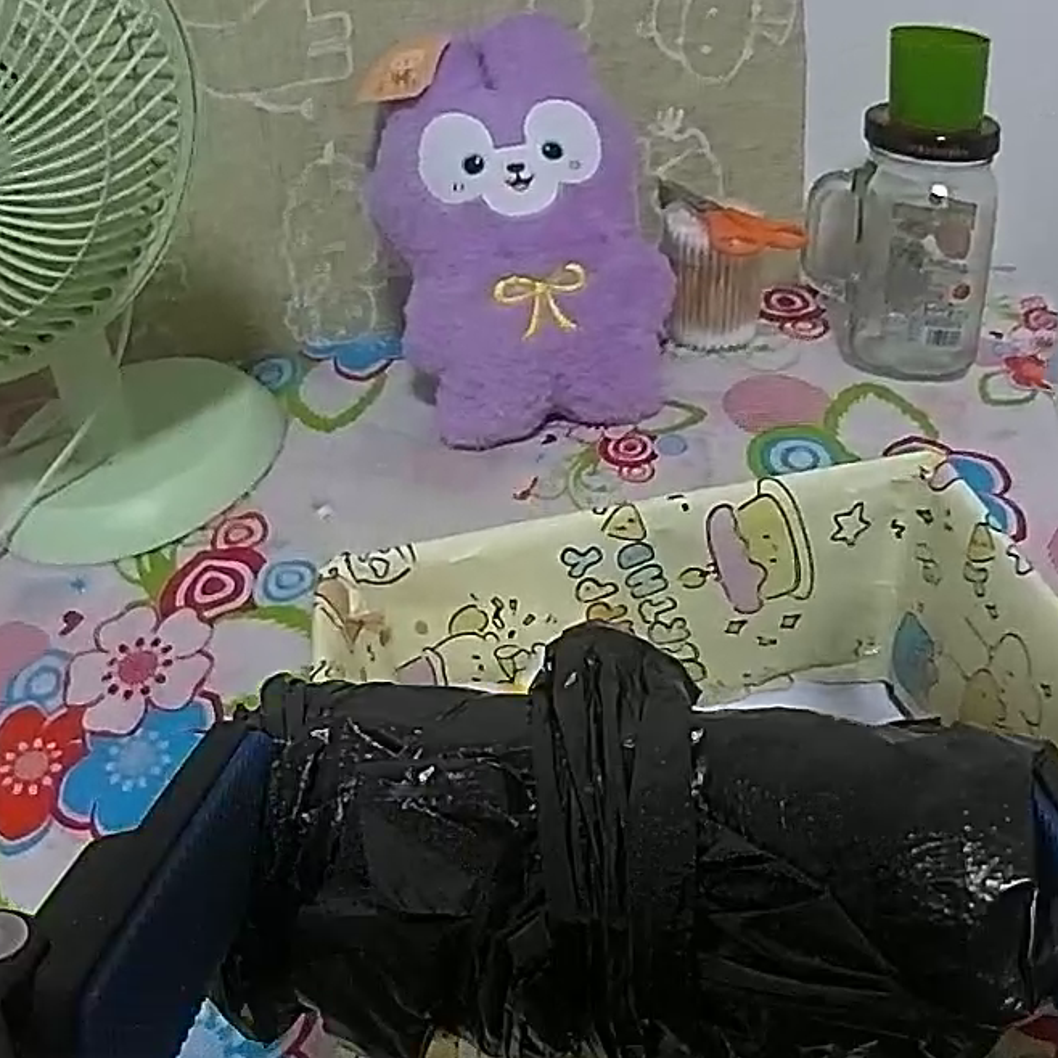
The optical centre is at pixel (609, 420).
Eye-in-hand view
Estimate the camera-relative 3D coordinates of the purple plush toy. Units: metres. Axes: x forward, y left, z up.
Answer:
0.463, 0.060, 0.142
